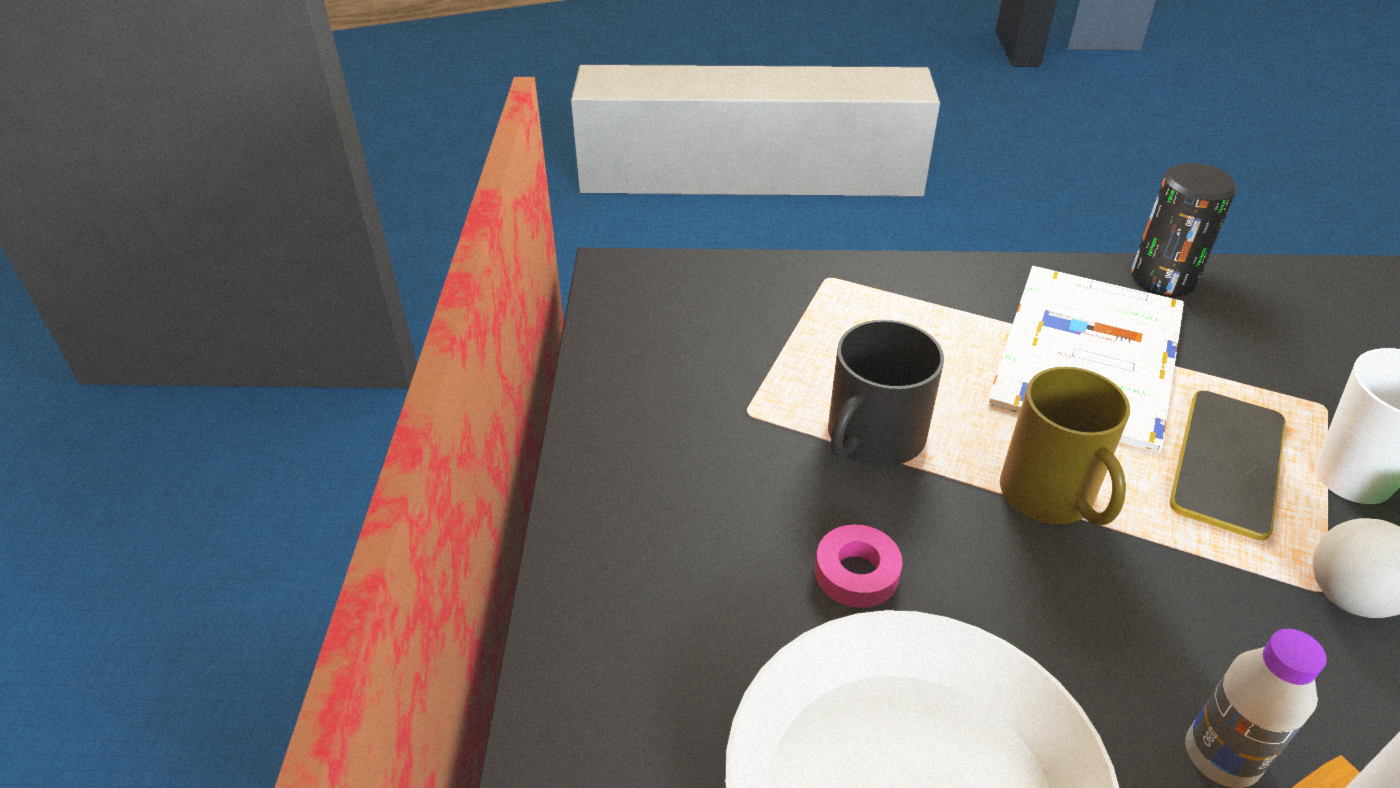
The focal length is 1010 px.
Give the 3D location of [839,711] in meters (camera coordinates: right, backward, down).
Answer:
(0.096, -0.696, 0.219)

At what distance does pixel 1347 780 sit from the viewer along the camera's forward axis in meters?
0.524

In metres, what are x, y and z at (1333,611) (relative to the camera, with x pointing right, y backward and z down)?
(0.477, -0.760, 0.164)

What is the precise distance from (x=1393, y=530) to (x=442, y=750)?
686 mm

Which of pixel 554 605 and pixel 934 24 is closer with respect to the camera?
pixel 554 605

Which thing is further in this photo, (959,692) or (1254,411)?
(1254,411)

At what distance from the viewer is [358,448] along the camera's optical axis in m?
1.732

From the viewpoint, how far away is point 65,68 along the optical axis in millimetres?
1426

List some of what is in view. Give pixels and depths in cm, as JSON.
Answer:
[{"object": "phone", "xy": [1230, 465], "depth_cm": 85.6}, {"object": "can", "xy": [1183, 228], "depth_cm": 98.5}]

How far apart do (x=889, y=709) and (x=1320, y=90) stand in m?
2.715

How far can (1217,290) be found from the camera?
1049mm

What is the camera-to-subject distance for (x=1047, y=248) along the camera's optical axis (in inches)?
85.16

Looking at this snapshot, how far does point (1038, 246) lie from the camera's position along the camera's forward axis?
7.114ft

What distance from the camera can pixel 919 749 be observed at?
67.5 centimetres

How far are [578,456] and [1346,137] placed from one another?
2466 millimetres

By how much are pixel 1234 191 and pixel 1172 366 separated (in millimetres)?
183

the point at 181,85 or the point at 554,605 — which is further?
the point at 181,85

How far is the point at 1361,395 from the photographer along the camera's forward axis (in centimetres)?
78.3
